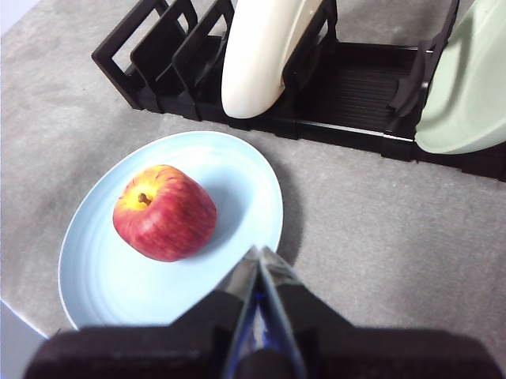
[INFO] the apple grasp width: 2.9 inches.
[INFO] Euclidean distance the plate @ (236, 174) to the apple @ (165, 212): 3.7 inches.
